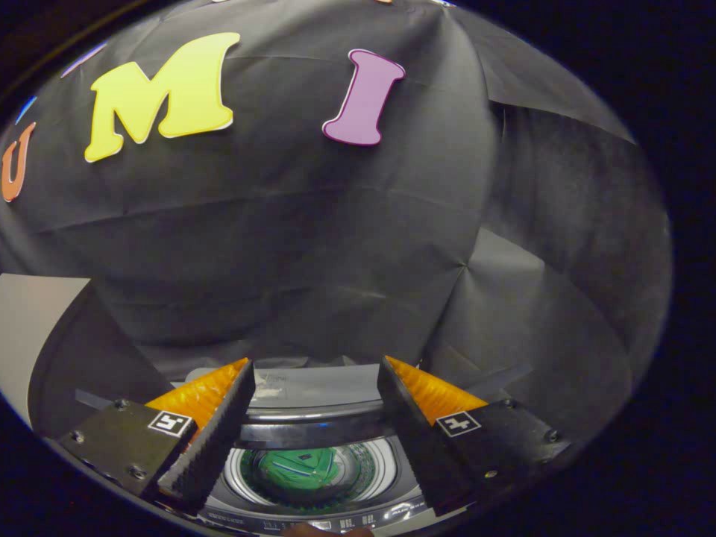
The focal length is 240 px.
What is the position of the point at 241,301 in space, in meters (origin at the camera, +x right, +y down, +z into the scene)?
(-0.322, 0.107, 0.607)

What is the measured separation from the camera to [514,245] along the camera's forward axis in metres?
0.460

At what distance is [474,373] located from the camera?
0.526 meters

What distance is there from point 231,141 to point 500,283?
658 mm

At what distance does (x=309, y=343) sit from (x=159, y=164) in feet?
2.547

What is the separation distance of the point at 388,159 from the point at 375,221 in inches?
6.90

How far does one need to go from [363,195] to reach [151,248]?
1.712 ft

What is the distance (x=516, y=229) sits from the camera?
45.1 centimetres

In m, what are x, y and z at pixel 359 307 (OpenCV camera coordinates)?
(0.005, 0.135, 0.720)

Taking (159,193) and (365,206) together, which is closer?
(159,193)

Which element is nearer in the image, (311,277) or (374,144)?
(374,144)

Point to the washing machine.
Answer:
(314, 488)

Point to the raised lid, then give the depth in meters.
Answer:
[314,388], 0.277 meters

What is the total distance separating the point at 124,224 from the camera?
33.3 cm

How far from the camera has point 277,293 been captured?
0.638m

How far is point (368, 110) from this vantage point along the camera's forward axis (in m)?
0.385

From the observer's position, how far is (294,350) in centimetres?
82.7

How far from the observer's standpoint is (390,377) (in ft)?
0.416
